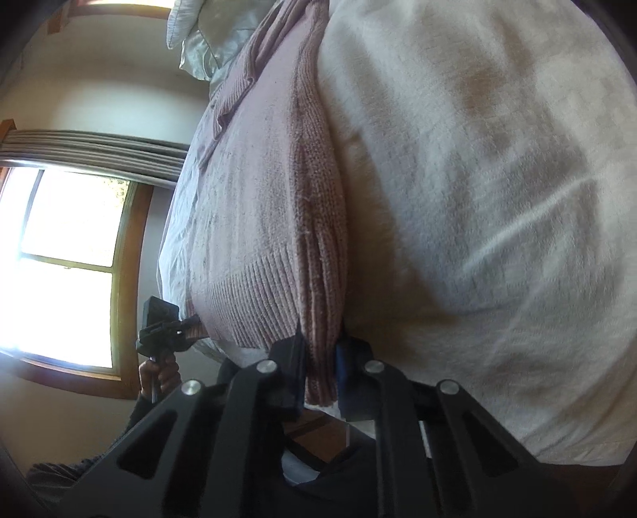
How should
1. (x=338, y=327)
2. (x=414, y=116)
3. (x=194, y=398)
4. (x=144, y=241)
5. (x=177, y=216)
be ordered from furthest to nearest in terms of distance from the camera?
(x=144, y=241)
(x=177, y=216)
(x=338, y=327)
(x=414, y=116)
(x=194, y=398)

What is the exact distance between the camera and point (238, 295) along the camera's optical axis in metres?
0.21

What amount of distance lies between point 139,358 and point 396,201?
175.2cm

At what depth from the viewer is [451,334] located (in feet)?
0.27

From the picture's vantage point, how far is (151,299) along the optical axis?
42.9cm

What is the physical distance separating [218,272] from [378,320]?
0.19 meters

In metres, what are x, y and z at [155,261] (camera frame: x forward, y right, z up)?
(1.349, -1.074, -0.008)

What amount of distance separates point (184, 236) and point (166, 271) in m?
0.16

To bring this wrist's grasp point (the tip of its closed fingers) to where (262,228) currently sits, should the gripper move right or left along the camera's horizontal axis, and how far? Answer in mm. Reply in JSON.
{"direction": "left", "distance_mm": 41}

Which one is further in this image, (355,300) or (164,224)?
(164,224)

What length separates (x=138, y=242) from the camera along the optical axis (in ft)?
4.27

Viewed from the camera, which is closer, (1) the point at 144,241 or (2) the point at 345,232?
(2) the point at 345,232

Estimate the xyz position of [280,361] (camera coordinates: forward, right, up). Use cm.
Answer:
(9.0, -1.5, -4.0)

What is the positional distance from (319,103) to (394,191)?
0.08 metres

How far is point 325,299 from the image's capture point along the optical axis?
0.10m

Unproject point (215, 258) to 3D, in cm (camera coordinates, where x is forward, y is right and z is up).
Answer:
(26.9, -12.1, 0.2)

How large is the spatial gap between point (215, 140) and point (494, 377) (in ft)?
1.70

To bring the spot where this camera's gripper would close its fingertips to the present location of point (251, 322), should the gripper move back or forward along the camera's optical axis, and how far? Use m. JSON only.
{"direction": "forward", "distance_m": 0.069}

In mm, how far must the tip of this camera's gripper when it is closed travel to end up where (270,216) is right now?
80

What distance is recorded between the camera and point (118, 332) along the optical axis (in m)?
1.13

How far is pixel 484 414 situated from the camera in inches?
2.03

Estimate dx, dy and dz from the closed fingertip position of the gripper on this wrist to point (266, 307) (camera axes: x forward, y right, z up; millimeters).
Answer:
(42, -38, 3)

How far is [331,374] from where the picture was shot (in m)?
0.10

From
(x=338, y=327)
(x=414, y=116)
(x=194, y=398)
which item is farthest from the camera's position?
(x=338, y=327)

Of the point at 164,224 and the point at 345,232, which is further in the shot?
the point at 164,224

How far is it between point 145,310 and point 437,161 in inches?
21.89

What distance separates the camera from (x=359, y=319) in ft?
0.40
